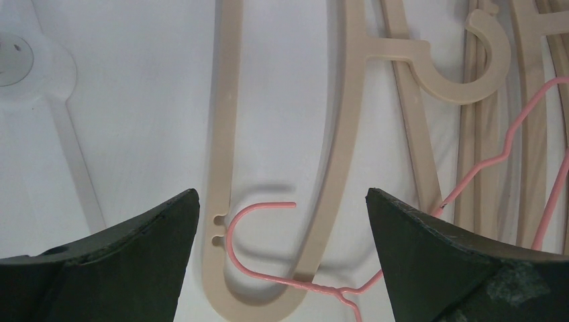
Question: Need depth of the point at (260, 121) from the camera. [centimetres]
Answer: 22.9 centimetres.

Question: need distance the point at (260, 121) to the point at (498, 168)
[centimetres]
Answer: 20.3 centimetres.

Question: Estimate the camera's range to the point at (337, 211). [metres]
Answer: 0.226 metres.

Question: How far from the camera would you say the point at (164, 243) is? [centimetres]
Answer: 10.7 centimetres.

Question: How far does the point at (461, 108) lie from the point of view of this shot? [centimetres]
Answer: 24.5 centimetres.

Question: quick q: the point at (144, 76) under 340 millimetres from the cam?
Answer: Yep.

